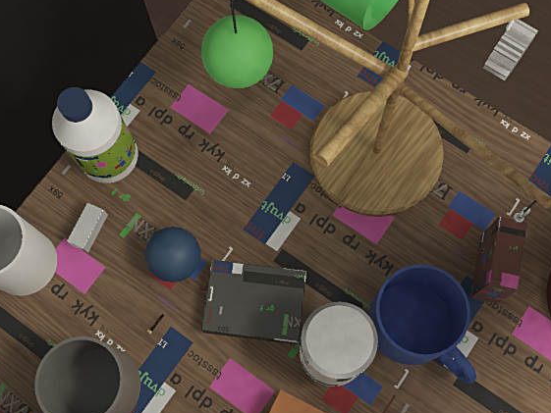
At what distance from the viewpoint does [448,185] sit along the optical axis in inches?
31.69

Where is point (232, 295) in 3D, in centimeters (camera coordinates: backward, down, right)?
(-75.3, 9.0, -4.4)

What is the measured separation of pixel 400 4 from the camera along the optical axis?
5.908 feet

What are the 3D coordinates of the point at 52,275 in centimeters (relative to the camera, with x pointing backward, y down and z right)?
(-78.3, 7.2, -23.4)

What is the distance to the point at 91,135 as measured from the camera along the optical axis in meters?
0.71

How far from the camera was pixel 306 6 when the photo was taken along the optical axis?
2.859ft

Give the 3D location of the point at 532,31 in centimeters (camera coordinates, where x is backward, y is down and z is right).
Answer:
(-61.2, -14.3, 21.1)

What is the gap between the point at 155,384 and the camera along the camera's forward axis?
751mm

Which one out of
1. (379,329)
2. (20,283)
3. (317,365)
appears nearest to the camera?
(317,365)

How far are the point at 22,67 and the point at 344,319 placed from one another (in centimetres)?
66.4

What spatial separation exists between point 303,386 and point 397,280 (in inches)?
5.60

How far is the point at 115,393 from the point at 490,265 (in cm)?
38.9

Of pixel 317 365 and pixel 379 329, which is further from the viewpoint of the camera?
pixel 379 329

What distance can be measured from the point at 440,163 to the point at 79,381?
437 mm

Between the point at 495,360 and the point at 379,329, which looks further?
the point at 495,360

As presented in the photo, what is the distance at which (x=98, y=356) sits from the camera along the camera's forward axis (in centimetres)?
75.6

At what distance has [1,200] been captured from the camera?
4.033 feet

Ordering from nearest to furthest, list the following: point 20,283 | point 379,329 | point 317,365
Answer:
point 317,365 < point 379,329 < point 20,283

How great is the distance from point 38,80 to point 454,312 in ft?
2.36

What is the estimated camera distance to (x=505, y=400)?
2.427 feet

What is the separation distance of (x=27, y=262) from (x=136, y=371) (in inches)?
5.92

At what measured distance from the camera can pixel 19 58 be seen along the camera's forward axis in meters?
1.04
